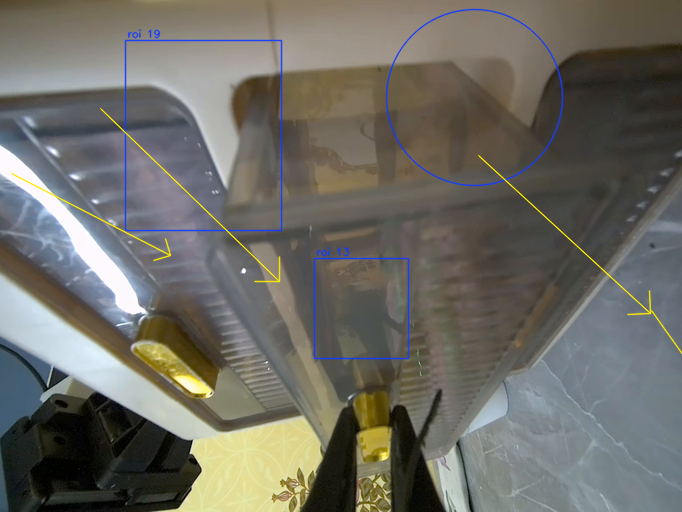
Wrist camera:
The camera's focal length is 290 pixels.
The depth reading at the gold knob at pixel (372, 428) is 0.088 metres.
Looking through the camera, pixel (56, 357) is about 0.120 metres away.
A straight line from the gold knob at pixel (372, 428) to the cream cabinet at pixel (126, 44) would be 0.104 metres long.
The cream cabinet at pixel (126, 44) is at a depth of 0.058 metres.
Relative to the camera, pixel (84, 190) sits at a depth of 0.076 metres.
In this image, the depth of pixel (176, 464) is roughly 0.205 metres.
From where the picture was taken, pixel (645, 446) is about 0.128 metres away.
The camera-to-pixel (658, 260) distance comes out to 0.113 metres.
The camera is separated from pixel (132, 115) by 0.066 metres.
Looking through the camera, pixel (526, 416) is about 0.229 metres away.
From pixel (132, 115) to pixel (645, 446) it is 0.236 metres.
